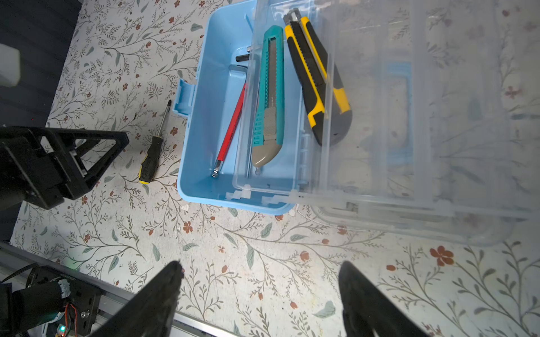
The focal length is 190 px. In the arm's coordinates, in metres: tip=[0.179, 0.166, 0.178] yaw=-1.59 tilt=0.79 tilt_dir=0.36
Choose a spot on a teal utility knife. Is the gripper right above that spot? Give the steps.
Teal utility knife: at (270, 87)
Spot straight below the gripper: (303, 237)
Offset right in the image ≈ -0.015 m
Offset up in the image ≈ 0.156 m
Image right, in the arm's axes = (cos(yaw), sin(yaw)) = (cos(-1.59), sin(-1.59)) = (-0.019, -1.000)
Image up, in the arm's axes = (-sin(yaw), cos(yaw)) = (1.000, -0.019)
Move = offset right × image right + offset up × image up = -0.015 × (-0.019, -1.000) + 0.156 × (1.000, -0.019) = (0.156, 0.012) m
New position = tip + move = (0.179, 0.166) + (0.156, 0.012) = (0.335, 0.178) m
Distance to move = √(0.156² + 0.012²) = 0.156 m
Lined up (within 0.02 m)? 0.156 ≥ 0.02, so no
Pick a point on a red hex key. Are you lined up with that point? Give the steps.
Red hex key: at (232, 122)
Spot straight below the gripper: (303, 237)
Offset right in the image ≈ -0.102 m
Offset up in the image ≈ 0.164 m
Image right, in the arm's axes = (cos(yaw), sin(yaw)) = (cos(-1.59), sin(-1.59)) = (-0.019, -1.000)
Image up, in the arm's axes = (-sin(yaw), cos(yaw)) = (1.000, -0.019)
Move = offset right × image right + offset up × image up = -0.102 × (-0.019, -1.000) + 0.164 × (1.000, -0.019) = (0.166, 0.099) m
New position = tip + move = (0.179, 0.166) + (0.166, 0.099) = (0.345, 0.265) m
Distance to move = √(0.166² + 0.099²) = 0.193 m
Lined up (within 0.02 m)? 0.193 ≥ 0.02, so no
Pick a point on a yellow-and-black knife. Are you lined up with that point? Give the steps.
Yellow-and-black knife: at (315, 76)
Spot straight below the gripper: (303, 237)
Offset right in the image ≈ 0.033 m
Offset up in the image ≈ 0.154 m
Image right, in the arm's axes = (cos(yaw), sin(yaw)) = (cos(-1.59), sin(-1.59)) = (-0.019, -1.000)
Image up, in the arm's axes = (-sin(yaw), cos(yaw)) = (1.000, -0.019)
Move = offset right × image right + offset up × image up = 0.033 × (-0.019, -1.000) + 0.154 × (1.000, -0.019) = (0.153, -0.036) m
New position = tip + move = (0.179, 0.166) + (0.153, -0.036) = (0.332, 0.130) m
Distance to move = √(0.153² + (-0.036)²) = 0.157 m
Lined up (within 0.02 m)? 0.157 ≥ 0.02, so no
